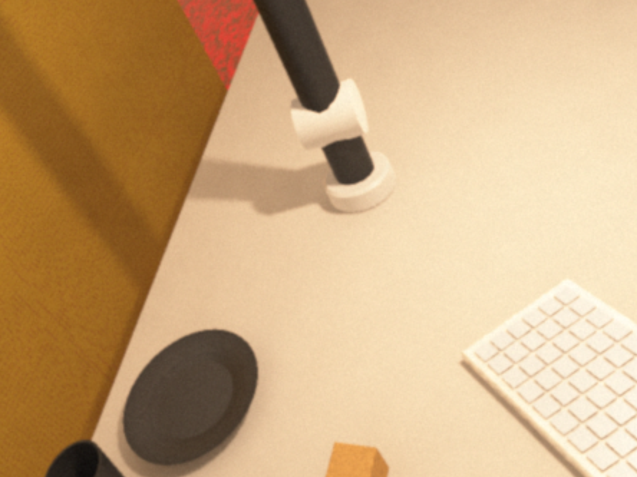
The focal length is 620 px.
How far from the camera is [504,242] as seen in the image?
74.0 centimetres

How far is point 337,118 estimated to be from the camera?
0.78 m

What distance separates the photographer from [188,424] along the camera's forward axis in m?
0.71

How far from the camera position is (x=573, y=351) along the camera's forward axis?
23.62 inches

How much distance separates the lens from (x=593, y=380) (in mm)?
575

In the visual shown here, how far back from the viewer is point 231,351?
2.472 feet

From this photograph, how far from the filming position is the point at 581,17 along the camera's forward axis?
0.99 meters

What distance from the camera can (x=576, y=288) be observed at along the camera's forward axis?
0.65 meters

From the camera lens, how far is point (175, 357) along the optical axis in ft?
2.56
